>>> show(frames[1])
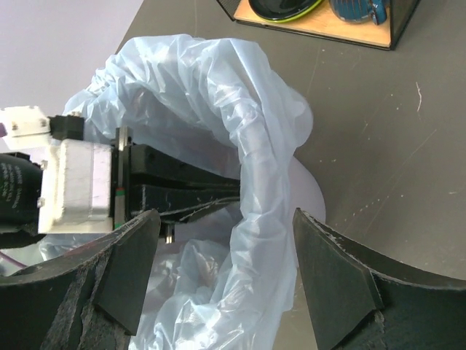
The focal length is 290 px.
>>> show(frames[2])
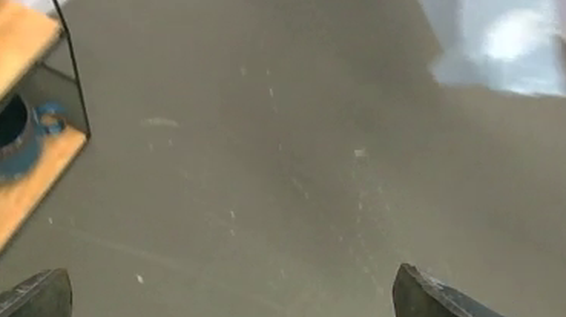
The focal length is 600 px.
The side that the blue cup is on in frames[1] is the right.
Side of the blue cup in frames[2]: left.
